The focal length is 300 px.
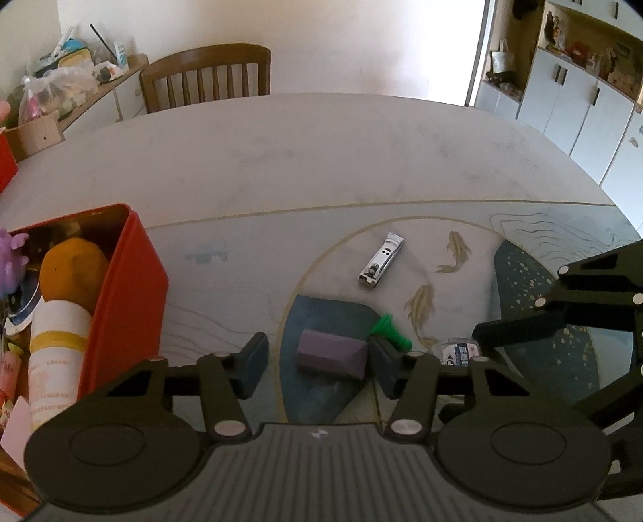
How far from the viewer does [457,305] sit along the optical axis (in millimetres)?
189

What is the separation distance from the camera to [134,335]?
0.441 feet

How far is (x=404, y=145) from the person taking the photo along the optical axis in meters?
0.33

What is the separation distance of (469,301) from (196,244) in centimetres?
20.6

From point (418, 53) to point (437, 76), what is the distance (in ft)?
0.46

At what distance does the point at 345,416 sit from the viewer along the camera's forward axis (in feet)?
0.47

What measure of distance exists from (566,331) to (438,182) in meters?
0.19

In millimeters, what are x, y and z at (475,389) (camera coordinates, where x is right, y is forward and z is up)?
(45, 73, -35)

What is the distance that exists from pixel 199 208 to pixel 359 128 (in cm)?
22.7

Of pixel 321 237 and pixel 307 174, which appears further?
pixel 307 174

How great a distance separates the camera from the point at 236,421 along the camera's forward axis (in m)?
0.06

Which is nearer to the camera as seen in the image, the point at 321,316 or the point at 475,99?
the point at 321,316

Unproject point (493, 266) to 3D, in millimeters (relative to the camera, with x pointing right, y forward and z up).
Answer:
(140, 213, 1)

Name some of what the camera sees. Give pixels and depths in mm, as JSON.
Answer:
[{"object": "wooden chair", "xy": [209, 58], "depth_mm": 768}, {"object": "table", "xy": [322, 160], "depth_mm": 297}, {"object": "purple block", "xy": [332, 358], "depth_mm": 151}, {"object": "silver nail clipper", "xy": [380, 259], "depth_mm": 205}]

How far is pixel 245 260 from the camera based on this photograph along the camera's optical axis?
20.9cm

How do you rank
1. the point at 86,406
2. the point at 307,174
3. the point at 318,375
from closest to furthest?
the point at 86,406, the point at 318,375, the point at 307,174

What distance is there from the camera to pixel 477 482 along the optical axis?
0.120 feet

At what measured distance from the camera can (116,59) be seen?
603 mm
